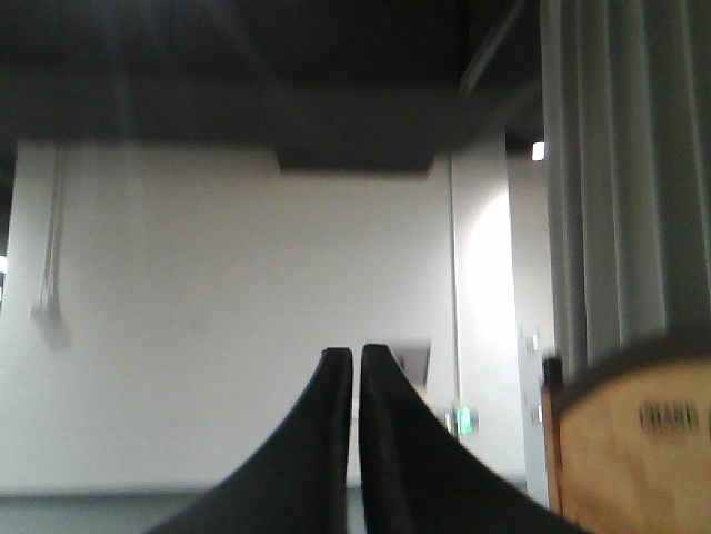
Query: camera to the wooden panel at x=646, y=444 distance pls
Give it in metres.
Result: It's 1.16 meters away.
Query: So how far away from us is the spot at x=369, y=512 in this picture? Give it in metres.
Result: It's roughly 0.10 meters from the lens.
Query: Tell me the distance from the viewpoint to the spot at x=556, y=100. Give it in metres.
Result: Somewhere near 1.54 meters.
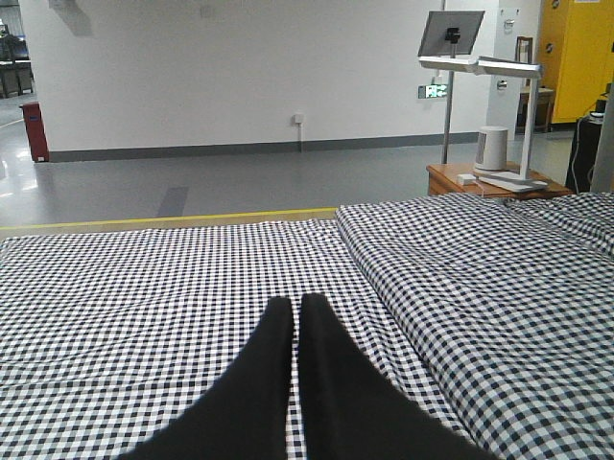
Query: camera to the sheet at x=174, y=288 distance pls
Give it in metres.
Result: It's 1.13 meters away.
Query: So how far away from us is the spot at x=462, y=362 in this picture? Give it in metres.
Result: It's roughly 0.74 meters from the lens.
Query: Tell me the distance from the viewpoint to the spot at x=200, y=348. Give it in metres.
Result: Somewhere near 0.91 meters.
